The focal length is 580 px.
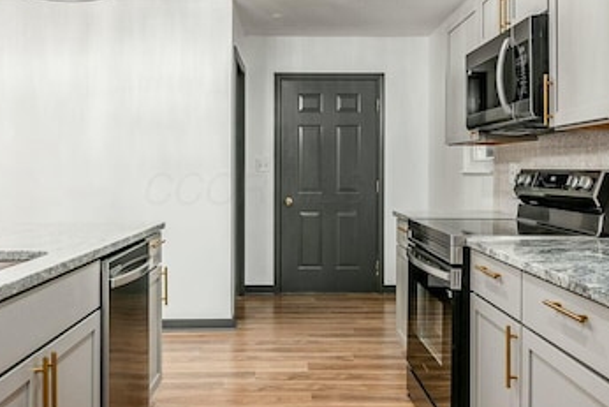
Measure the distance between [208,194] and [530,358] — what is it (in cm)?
303

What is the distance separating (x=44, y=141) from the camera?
4306 millimetres

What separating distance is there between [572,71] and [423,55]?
360cm

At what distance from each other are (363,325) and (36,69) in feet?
10.4

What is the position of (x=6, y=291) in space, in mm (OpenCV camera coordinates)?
(-662, 195, 1249)

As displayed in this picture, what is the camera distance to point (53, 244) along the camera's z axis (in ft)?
6.57

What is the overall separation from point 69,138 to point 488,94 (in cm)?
301

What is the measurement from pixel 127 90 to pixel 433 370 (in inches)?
118

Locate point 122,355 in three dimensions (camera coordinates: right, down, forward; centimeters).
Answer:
(-69, 57, 217)

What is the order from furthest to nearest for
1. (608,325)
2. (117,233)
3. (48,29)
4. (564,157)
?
(48,29)
(564,157)
(117,233)
(608,325)

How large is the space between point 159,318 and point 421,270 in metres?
1.27

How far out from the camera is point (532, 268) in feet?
5.59

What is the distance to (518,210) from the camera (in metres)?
3.35

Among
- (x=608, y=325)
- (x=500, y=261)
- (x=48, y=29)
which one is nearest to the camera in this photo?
(x=608, y=325)

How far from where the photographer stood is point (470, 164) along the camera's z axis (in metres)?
4.54

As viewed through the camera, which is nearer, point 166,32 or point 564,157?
point 564,157

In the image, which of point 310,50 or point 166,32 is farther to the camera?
point 310,50

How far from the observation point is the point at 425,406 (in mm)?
2784

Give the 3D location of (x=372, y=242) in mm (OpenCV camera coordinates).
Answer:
(641, 370, 5749)

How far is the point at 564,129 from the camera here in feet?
7.89

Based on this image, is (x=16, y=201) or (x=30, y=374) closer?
(x=30, y=374)

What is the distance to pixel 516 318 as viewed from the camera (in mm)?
1883

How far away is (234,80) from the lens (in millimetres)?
4630
